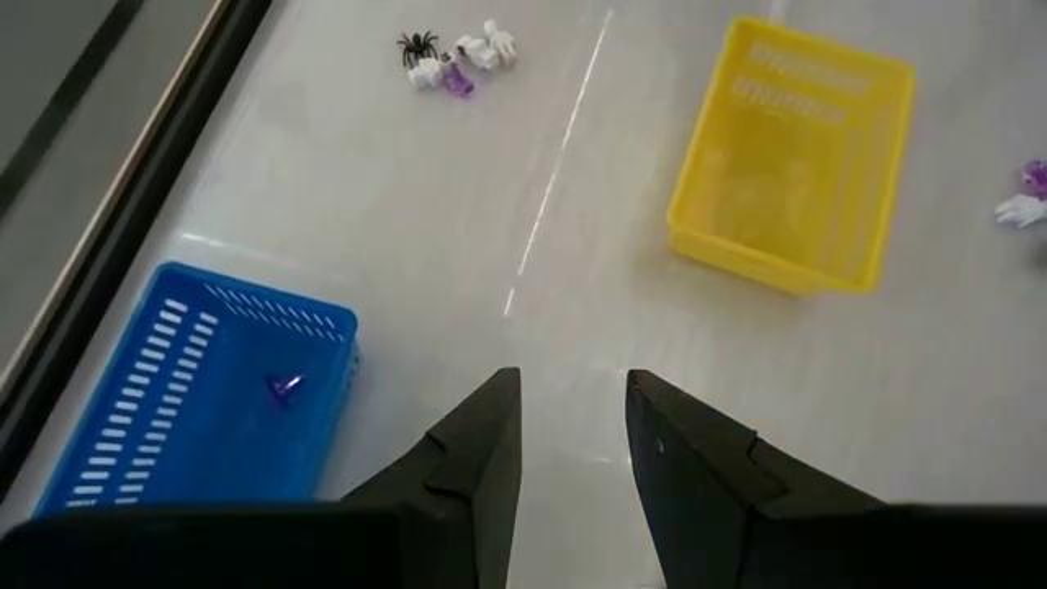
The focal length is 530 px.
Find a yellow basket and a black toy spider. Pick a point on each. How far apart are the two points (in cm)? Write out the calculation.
Yellow basket: pixel (782, 198), depth ≈ 34.5 cm
Black toy spider: pixel (419, 43), depth ≈ 37.9 cm
Gap across the image ≈ 27.2 cm
Depth gap = 37.9 − 34.5 = 3.4 cm
Straight-line distance = √(gap across the image² + depth gap²) = √(27.2² + 3.4²) = 27.4 cm
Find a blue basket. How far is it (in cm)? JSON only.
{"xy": [198, 432], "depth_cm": 30.4}
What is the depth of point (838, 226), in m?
0.32
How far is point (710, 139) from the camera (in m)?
0.36
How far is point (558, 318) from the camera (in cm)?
32.5
